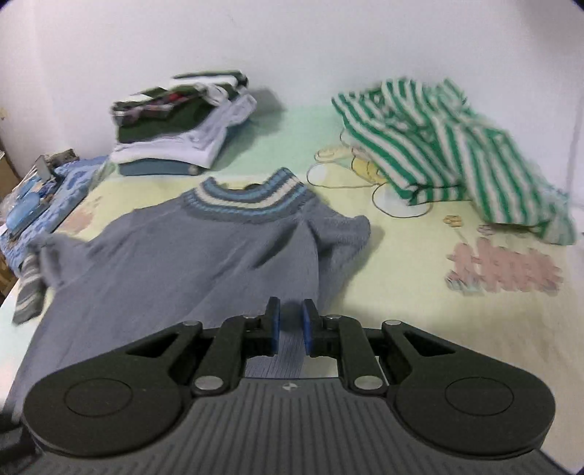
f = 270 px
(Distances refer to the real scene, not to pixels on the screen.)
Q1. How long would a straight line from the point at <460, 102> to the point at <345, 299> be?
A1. 31.9 cm

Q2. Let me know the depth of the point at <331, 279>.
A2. 20.7 cm

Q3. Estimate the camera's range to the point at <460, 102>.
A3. 29.0 cm

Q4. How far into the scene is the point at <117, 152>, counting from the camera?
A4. 42.5 cm

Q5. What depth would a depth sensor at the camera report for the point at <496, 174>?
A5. 20.5 cm

